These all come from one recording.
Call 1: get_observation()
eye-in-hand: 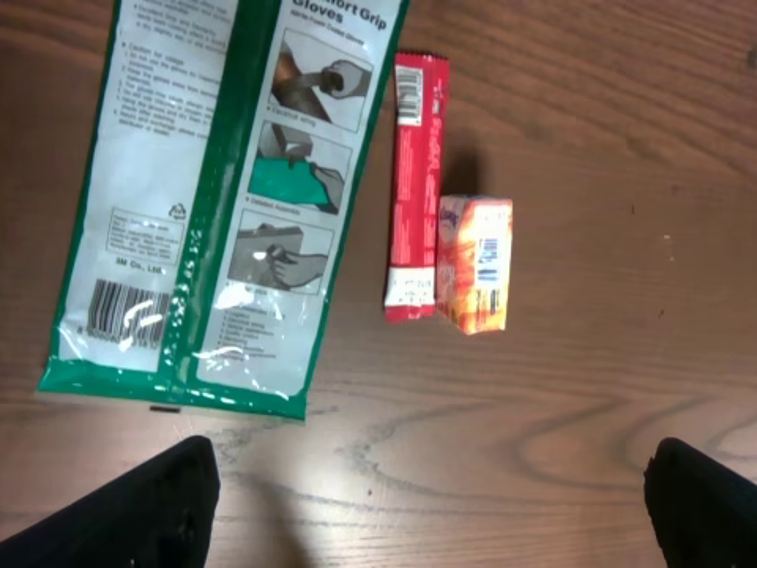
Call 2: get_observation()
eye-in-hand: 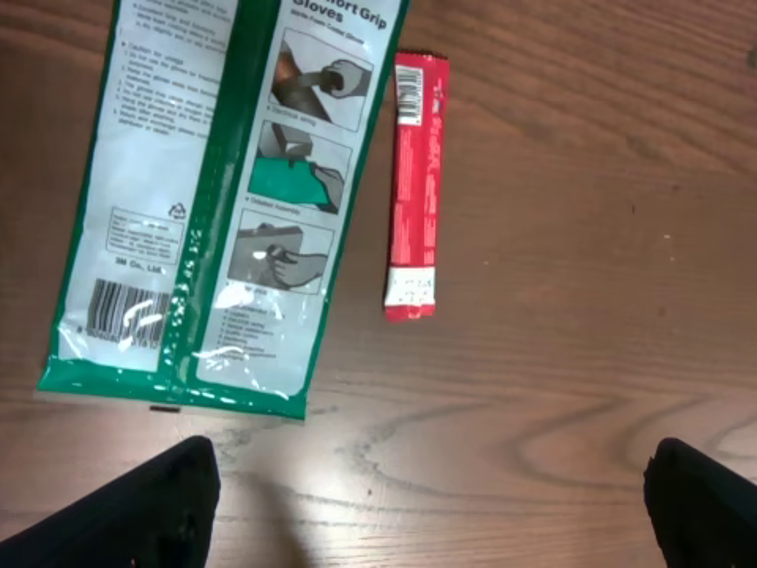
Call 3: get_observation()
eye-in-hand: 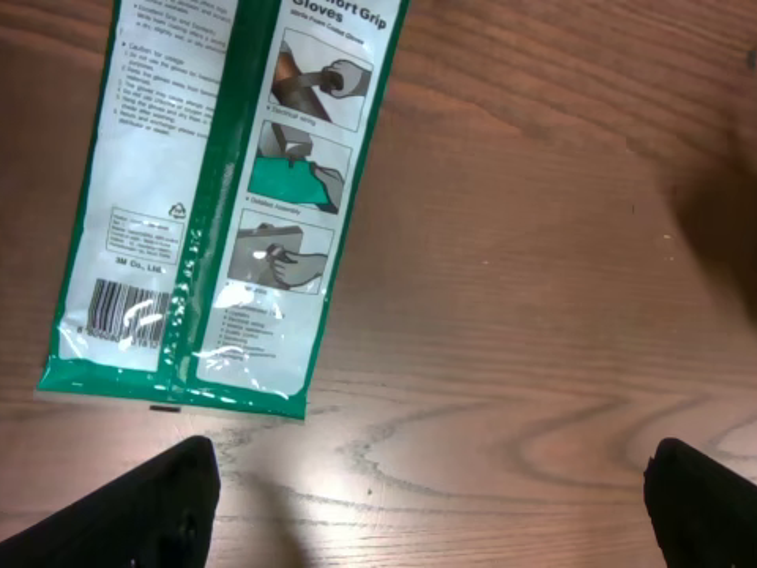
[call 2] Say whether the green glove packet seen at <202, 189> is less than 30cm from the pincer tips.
Yes.
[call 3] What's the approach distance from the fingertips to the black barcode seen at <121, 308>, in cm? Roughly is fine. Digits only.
16
